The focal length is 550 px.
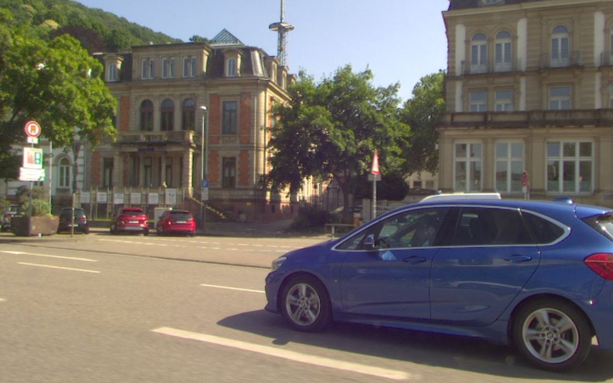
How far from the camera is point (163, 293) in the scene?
904 centimetres

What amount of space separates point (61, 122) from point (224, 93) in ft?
67.2

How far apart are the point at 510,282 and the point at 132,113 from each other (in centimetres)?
4223

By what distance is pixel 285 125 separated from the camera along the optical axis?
36745 millimetres

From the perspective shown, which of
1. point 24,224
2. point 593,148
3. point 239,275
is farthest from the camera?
point 593,148

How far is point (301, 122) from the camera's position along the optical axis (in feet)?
106

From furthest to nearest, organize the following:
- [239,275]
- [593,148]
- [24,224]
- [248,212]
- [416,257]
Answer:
[248,212], [593,148], [24,224], [239,275], [416,257]

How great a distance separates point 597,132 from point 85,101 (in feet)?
88.4

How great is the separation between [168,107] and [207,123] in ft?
11.1

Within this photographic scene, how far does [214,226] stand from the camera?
3697 centimetres

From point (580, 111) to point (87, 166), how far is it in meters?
36.4

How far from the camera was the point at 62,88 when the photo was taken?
2255 cm

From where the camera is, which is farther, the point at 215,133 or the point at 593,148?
the point at 215,133

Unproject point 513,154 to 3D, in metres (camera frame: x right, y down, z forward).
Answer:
(14.41, -2.47, 38.21)

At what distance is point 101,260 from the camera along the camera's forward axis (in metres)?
14.4

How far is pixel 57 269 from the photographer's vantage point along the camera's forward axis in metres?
12.0

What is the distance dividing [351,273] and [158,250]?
504 inches

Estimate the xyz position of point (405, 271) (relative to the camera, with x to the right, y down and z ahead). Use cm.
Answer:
(103, 80, 570)

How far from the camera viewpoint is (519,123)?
3208 centimetres

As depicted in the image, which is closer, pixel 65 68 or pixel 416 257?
pixel 416 257

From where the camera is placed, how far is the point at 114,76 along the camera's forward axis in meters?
44.9

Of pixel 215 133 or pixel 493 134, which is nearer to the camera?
pixel 493 134

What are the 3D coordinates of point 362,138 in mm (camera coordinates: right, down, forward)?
(3489, -3145, 34012)
